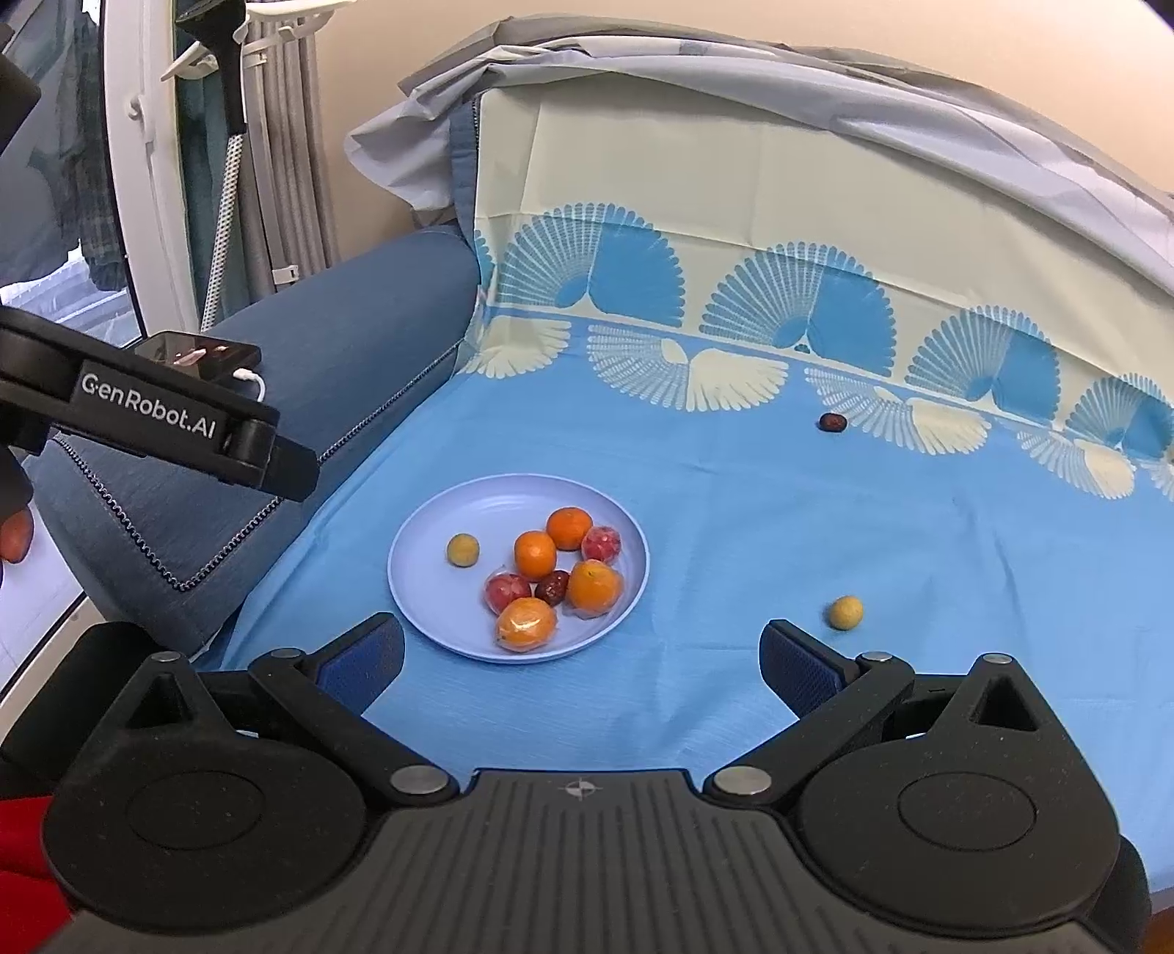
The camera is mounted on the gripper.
[request] If a hand at the photo's centre retreats from the phone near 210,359, does it go left or right?
A: left B: right
[reply] B: right
[request] If the photo is rotated 90 degrees clockwise, which ends up farther right: the yellow-green fruit near 462,548 or the phone?
A: the phone B: the yellow-green fruit
[reply] A: the phone
[request] Assuming the lens faces north, is the yellow-green fruit near 462,548 west or east of the phone?
A: west B: east
[reply] B: east
